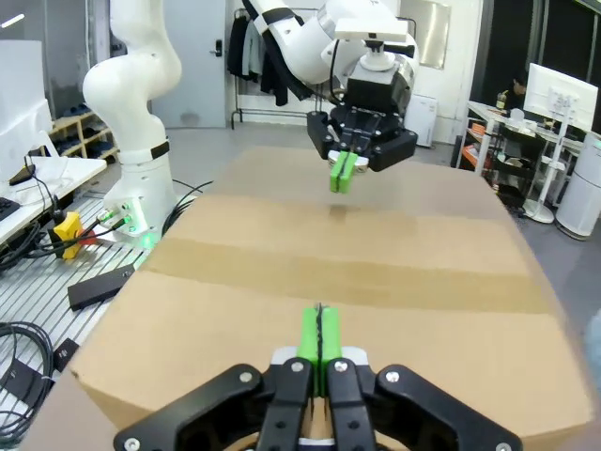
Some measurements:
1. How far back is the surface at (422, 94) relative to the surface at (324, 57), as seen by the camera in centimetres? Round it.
approximately 320 cm
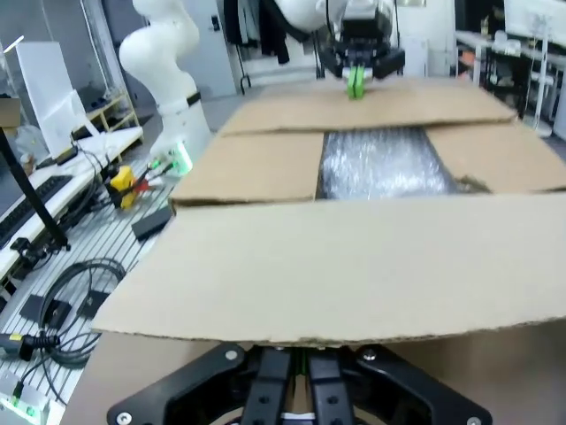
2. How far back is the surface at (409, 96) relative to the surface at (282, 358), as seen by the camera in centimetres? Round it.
approximately 26 cm
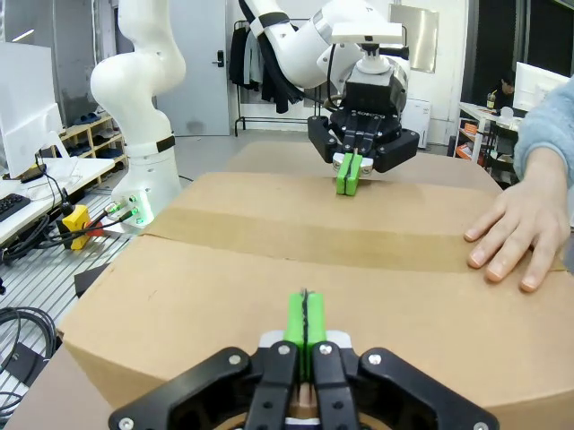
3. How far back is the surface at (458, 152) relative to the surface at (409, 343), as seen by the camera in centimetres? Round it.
approximately 263 cm
